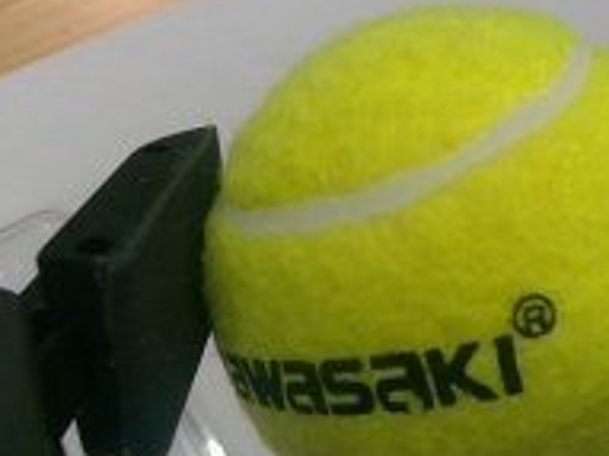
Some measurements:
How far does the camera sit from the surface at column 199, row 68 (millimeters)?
Estimated at 310 millimeters.

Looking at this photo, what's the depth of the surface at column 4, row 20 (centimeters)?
It's roughly 35.6 centimeters from the lens.

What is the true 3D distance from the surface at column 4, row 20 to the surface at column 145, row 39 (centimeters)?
8.3 centimeters

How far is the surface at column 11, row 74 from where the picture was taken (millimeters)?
Looks like 315 millimeters.

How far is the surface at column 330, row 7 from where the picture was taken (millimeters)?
About 323 millimeters.

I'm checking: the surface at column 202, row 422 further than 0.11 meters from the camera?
yes

